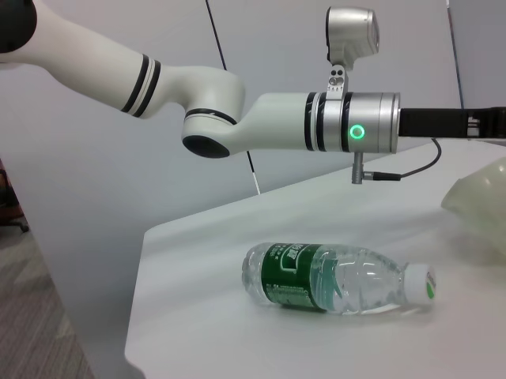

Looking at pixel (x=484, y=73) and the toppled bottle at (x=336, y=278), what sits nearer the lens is the toppled bottle at (x=336, y=278).
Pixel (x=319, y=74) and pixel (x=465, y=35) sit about twenty-five centimetres from each other.
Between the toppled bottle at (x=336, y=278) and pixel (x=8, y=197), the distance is four hundred forty-seven centimetres.
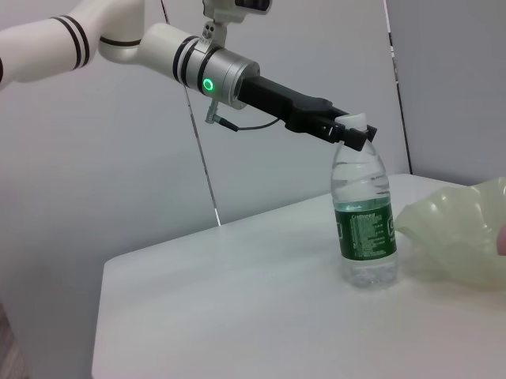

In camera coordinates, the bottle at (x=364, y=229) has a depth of forty-nine centimetres.
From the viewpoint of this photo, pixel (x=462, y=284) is forty-eight centimetres away.
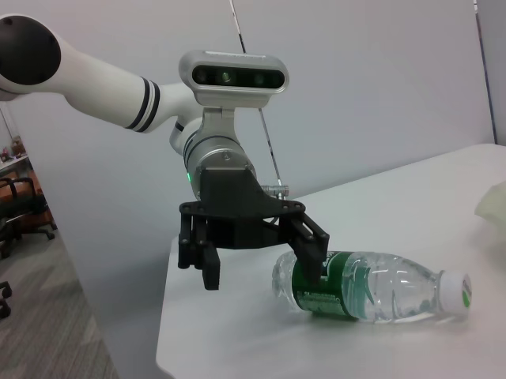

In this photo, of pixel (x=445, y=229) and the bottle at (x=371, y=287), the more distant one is pixel (x=445, y=229).
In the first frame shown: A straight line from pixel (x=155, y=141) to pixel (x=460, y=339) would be sixty centimetres long.
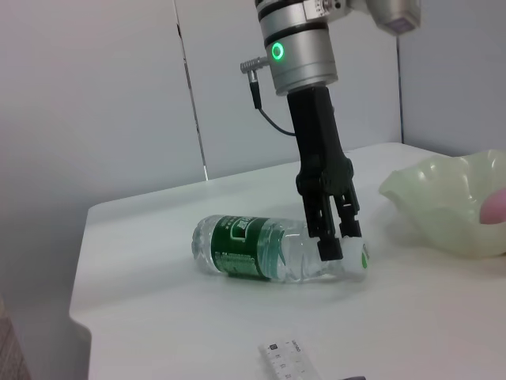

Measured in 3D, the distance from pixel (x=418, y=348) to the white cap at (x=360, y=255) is ten centimetres.
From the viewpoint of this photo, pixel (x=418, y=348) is thirty-five centimetres away.
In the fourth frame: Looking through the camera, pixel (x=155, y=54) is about eighty-two centimetres away.
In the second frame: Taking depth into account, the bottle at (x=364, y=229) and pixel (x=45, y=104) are fifty-eight centimetres apart.
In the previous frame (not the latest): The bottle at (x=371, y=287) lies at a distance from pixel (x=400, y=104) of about fifty-three centimetres.
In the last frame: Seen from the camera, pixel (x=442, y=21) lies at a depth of seventy-seven centimetres.
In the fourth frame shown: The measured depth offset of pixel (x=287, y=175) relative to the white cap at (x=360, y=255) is forty-one centimetres.
